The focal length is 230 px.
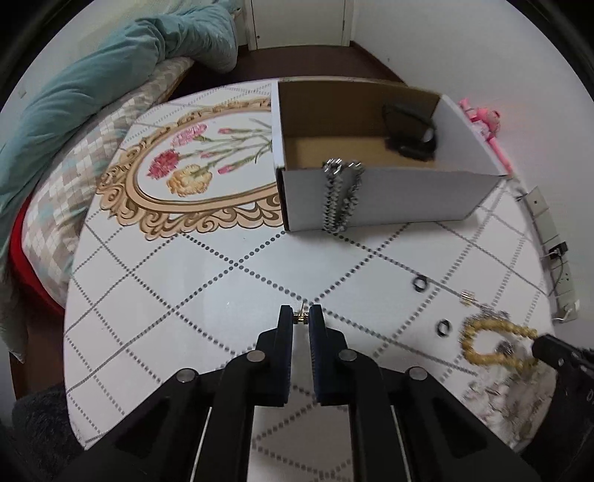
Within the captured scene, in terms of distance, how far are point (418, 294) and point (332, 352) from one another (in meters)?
0.11

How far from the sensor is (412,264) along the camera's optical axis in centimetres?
16.6

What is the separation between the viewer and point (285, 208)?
150mm

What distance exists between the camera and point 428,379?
58mm

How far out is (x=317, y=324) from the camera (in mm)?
99

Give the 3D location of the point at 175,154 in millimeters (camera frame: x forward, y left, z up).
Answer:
(222, 144, 114)

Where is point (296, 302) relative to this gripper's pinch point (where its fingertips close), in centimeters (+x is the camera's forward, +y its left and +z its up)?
(2.7, 0.2, 0.0)

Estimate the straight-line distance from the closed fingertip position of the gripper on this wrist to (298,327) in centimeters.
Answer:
2.6

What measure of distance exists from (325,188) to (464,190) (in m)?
0.11

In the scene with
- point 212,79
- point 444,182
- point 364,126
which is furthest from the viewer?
point 212,79

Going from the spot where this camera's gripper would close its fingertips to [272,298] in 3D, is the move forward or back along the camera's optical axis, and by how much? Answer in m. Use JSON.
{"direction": "forward", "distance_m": 0.028}

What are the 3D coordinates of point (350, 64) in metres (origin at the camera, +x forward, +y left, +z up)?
(1.215, -0.378, 1.371)

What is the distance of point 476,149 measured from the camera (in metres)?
0.14

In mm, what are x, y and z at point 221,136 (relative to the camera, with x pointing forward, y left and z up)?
(230, 89, 134)

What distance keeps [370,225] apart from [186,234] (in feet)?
0.51

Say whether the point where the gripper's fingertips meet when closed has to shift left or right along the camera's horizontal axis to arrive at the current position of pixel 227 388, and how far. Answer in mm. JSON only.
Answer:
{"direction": "left", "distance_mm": 22}

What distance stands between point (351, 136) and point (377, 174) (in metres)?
0.13

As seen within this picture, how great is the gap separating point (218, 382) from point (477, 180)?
197 mm

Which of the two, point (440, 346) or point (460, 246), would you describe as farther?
point (460, 246)

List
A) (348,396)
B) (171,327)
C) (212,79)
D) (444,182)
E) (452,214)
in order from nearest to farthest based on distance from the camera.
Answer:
(348,396) < (444,182) < (171,327) < (452,214) < (212,79)

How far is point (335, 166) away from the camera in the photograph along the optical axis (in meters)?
0.11

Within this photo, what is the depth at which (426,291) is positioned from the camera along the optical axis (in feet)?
0.52

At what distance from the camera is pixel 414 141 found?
19.6 centimetres

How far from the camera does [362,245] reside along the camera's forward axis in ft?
0.57

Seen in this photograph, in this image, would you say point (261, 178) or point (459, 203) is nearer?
point (459, 203)

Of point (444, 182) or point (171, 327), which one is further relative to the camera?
point (171, 327)

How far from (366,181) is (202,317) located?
14.5 cm
